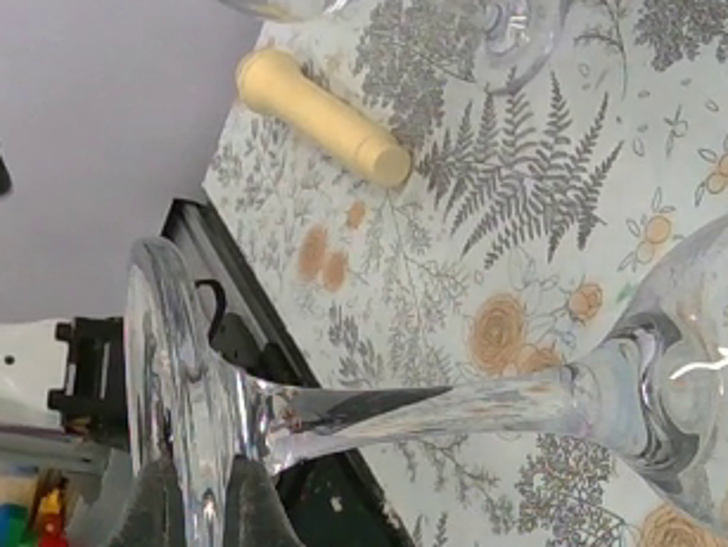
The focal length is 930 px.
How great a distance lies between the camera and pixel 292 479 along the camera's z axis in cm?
60.4

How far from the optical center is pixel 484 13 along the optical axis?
53.0 cm

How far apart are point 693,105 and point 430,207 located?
0.562 feet

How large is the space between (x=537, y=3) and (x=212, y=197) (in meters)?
0.42

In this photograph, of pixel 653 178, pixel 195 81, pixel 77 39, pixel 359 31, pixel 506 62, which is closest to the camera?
pixel 653 178

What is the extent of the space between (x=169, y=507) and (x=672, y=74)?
35.4cm

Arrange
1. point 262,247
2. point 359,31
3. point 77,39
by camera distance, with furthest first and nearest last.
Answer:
point 77,39, point 262,247, point 359,31

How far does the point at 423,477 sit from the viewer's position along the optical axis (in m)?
0.49

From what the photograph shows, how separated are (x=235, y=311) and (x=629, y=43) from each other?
39.5 centimetres

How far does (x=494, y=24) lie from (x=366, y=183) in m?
0.14

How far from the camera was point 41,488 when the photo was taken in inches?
42.37

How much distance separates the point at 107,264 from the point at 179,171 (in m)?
0.12

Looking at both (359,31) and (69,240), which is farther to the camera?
(69,240)

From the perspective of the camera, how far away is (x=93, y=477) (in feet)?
3.21

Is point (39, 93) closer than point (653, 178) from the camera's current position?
No

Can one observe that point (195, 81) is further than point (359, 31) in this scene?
Yes

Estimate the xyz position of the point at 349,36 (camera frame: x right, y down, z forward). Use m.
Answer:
(-0.012, -0.166, 0.680)

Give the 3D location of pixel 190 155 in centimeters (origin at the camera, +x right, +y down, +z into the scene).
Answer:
(-16.7, -11.4, 89.5)

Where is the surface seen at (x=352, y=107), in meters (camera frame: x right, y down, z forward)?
(-0.009, -0.105, 0.611)

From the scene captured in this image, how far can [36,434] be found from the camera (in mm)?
936

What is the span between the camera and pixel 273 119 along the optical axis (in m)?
0.69

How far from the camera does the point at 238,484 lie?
0.410 feet

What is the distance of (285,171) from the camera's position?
28.37 inches
